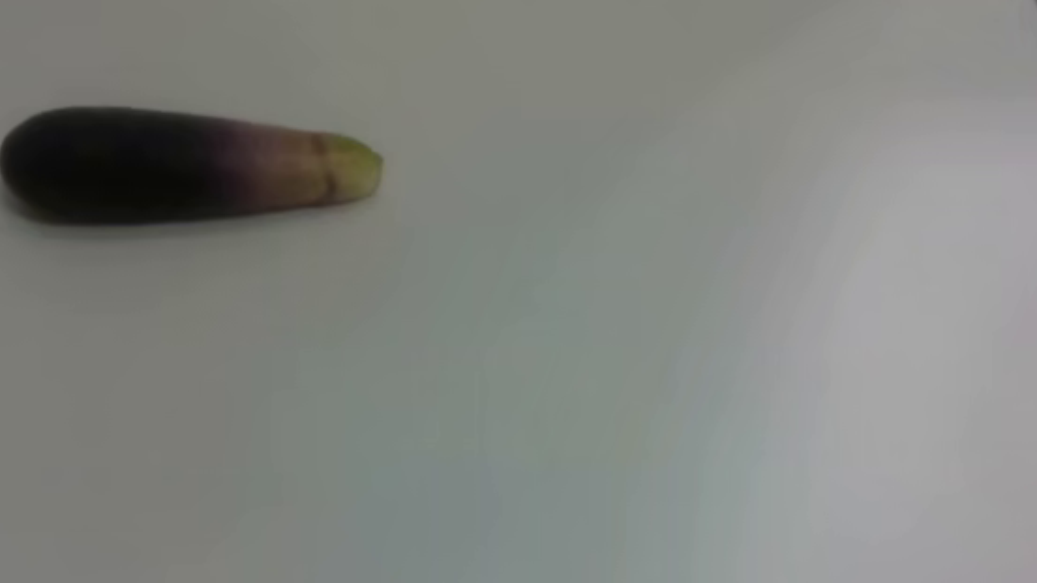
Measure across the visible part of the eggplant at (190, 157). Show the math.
Physical size ≈ 4.2 cm
Opposite edges: (190, 115), (190, 218)
Size in pixels = 218 - 115 = 103 px
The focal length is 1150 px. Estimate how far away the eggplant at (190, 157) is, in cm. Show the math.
Depth = focal length · physical size / size in pixels = 1150 · 4.2 / 103 = 46.9 cm
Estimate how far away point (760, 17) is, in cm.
59.7
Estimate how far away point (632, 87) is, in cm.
56.3
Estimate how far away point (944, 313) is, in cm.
49.0
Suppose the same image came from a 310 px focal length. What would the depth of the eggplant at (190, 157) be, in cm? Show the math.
Depth = focal length · physical size / size in pixels = 310 · 4.2 / 103 = 12.6 cm
